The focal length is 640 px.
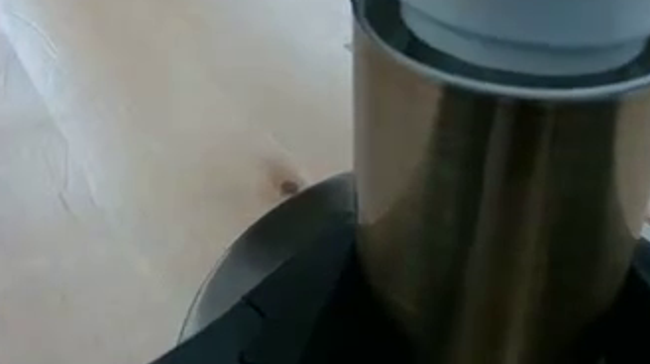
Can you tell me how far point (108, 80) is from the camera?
0.204m

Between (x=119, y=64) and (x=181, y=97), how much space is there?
2.9 cm

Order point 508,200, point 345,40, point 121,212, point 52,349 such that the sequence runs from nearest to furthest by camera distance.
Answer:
point 508,200 → point 52,349 → point 121,212 → point 345,40

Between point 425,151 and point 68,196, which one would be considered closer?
point 425,151

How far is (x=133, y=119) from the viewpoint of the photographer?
0.189m

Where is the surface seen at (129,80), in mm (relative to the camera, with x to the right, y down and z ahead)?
(-58, -31, 204)

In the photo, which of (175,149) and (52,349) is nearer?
(52,349)

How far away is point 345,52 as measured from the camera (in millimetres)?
215

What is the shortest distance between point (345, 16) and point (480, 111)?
0.604 feet

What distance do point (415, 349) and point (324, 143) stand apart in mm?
102

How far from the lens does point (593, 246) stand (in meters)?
0.068

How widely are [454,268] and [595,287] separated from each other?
0.018 m

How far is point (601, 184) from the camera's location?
63mm

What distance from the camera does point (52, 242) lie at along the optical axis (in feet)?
0.507

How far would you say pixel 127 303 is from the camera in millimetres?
141

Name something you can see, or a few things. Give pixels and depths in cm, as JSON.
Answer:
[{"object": "brass socket", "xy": [512, 177], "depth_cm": 6.2}]

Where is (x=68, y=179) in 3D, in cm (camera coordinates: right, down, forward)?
(-6.3, -0.1, 17.0)

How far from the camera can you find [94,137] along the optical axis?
0.183m
